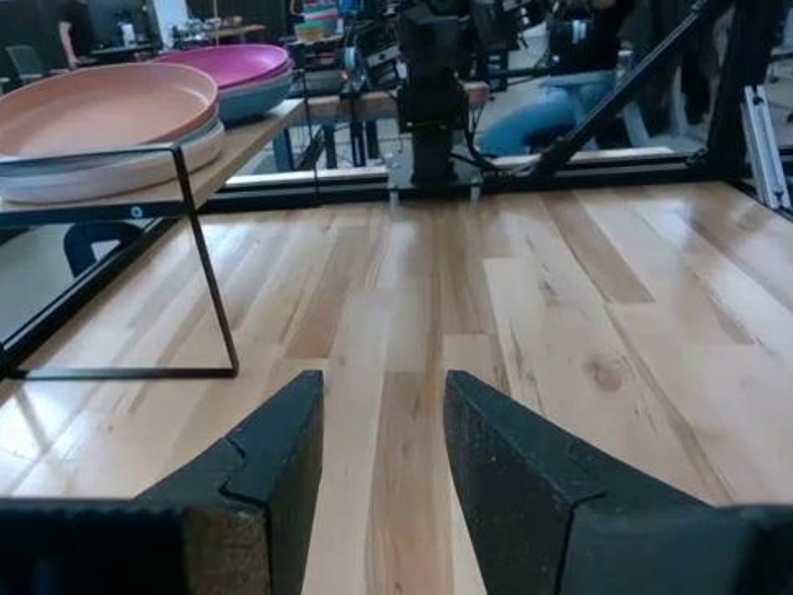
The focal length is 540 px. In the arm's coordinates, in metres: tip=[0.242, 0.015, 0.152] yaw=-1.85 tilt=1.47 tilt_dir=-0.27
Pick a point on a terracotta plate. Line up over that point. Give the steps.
Terracotta plate: at (128, 104)
Where the gripper would land: below the picture
Offset right in the picture ≈ -0.189 m
Offset up in the picture ≈ 0.386 m
Picture right, in the arm's axes = (cos(yaw), sin(yaw)) = (cos(-1.85), sin(-1.85)) = (-0.276, -0.961)
Picture up, in the arm's axes = (-sin(yaw), cos(yaw)) = (0.961, -0.276)
Move = offset right × picture right + offset up × picture up = -0.189 × (-0.276, -0.961) + 0.386 × (0.961, -0.276) = (0.423, 0.075) m
New position = tip + move = (0.242, 0.015) + (0.423, 0.075) = (0.665, 0.090) m
Distance to move = √(0.423² + 0.075²) = 0.430 m
Lined up already (within 0.02 m)? 0.430 ≥ 0.02, so no
